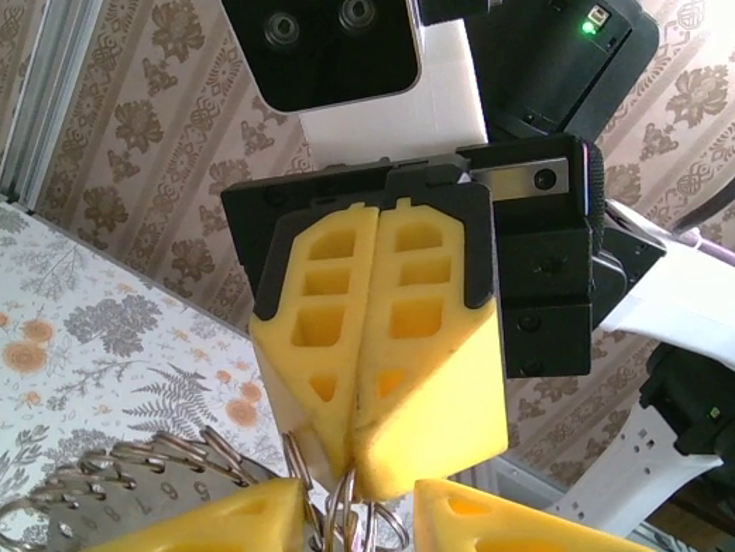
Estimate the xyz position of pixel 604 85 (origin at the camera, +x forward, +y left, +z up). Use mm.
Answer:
(215, -91, 73)

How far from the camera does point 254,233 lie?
0.16 metres

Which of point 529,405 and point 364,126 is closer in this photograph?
point 364,126

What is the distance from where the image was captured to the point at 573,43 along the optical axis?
0.20m

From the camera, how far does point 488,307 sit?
0.10 metres

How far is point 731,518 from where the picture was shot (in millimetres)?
1321

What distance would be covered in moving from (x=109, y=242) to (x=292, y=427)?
0.79 metres

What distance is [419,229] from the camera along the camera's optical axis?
124 millimetres

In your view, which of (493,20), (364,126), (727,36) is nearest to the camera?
(364,126)

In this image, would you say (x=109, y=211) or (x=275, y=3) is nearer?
(x=275, y=3)

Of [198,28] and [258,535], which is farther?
[198,28]

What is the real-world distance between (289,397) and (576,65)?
0.17 meters

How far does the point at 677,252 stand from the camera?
309 millimetres

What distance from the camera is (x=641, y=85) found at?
2.166ft

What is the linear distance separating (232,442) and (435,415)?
1.822ft

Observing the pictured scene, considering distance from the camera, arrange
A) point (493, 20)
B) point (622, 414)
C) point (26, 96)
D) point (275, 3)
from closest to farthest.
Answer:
point (275, 3)
point (493, 20)
point (26, 96)
point (622, 414)

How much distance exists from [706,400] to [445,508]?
41.8 cm

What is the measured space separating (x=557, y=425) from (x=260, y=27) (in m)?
0.87

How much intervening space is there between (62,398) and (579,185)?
536 millimetres

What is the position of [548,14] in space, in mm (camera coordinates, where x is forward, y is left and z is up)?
(194, -62, 90)

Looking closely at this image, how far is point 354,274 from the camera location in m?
0.12

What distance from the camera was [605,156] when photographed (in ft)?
2.29

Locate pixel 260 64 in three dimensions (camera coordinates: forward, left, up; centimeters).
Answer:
(13.5, 2.6, 5.1)
